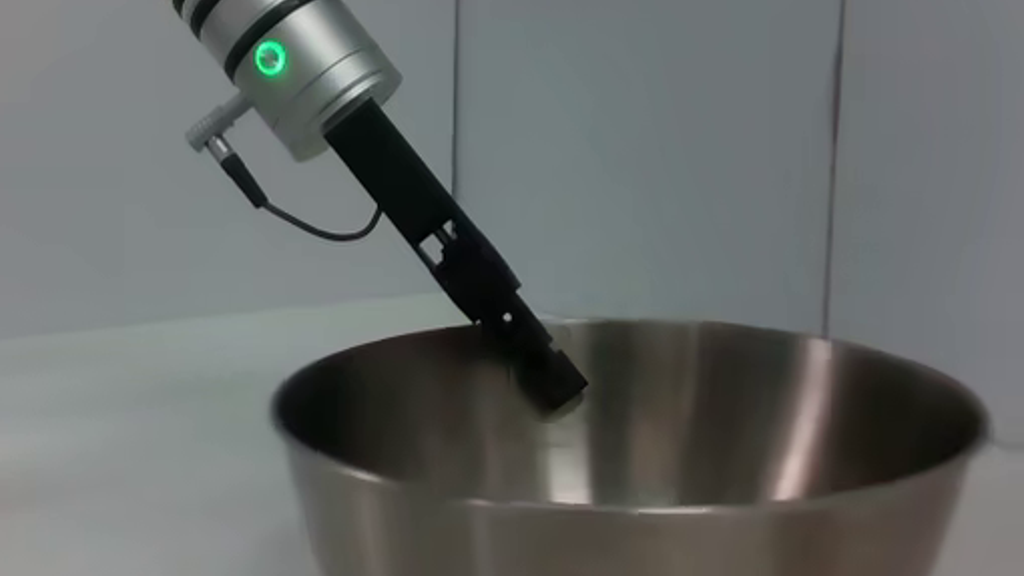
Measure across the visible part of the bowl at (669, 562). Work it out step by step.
True span ≈ 17.2 cm
Edges: (310, 532), (944, 532)
Apparent span = 944 − 310 = 634 px
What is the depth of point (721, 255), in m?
0.79
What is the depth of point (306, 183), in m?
0.98
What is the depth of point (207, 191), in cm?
93.8
